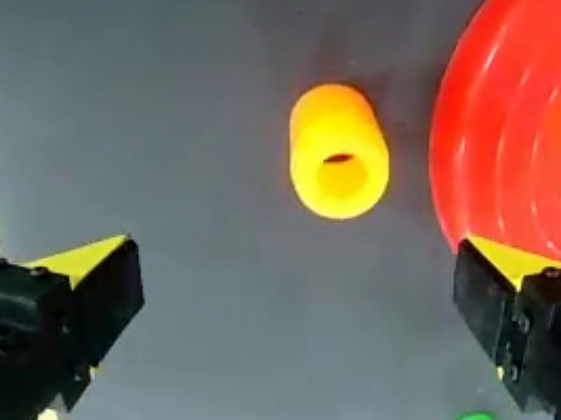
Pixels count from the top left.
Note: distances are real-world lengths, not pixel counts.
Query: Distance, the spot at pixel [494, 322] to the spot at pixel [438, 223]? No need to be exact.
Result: 10cm
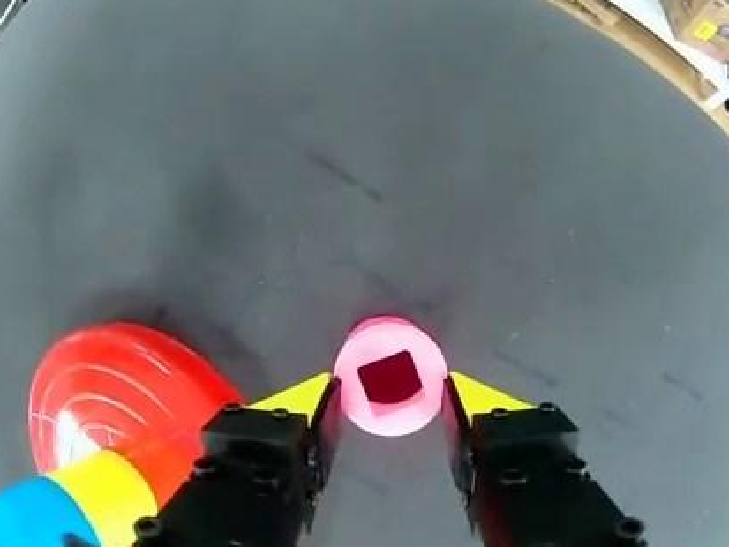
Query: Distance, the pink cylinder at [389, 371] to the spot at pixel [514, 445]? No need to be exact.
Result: 4cm
